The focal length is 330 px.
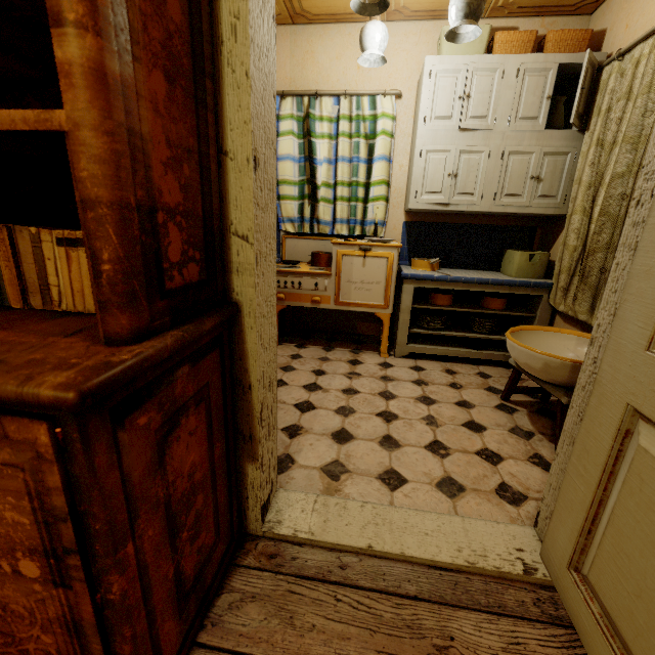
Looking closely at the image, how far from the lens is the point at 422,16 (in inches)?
111

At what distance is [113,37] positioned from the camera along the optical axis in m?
0.53

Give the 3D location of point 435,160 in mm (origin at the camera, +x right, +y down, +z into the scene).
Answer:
(898, -1391, 2723)

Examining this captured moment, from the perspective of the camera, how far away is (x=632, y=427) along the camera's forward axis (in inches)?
35.3

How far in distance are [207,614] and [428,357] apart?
8.57 ft

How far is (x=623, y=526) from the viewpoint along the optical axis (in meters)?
0.87

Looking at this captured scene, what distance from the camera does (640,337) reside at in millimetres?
873

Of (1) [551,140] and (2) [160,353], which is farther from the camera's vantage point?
(1) [551,140]

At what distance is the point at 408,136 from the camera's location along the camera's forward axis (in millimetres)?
3133

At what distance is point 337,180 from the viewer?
327 cm

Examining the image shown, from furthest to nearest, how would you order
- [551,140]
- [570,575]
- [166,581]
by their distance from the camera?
1. [551,140]
2. [570,575]
3. [166,581]

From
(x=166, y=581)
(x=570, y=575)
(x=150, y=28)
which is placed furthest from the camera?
(x=570, y=575)

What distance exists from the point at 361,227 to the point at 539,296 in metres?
1.76

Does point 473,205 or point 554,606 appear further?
point 473,205

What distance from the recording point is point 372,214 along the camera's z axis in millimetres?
3281

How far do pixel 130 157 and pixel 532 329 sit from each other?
8.37 feet

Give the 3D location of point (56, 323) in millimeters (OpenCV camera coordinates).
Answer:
(-615, -8, 744)

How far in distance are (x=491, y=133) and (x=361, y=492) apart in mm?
2824

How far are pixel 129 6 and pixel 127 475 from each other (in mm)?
837

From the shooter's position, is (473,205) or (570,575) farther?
(473,205)

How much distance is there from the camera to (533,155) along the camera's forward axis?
2623 mm

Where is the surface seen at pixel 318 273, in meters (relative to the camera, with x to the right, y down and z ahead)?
(-0.08, -0.49, 2.98)

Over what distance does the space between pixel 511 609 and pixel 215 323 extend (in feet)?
4.38
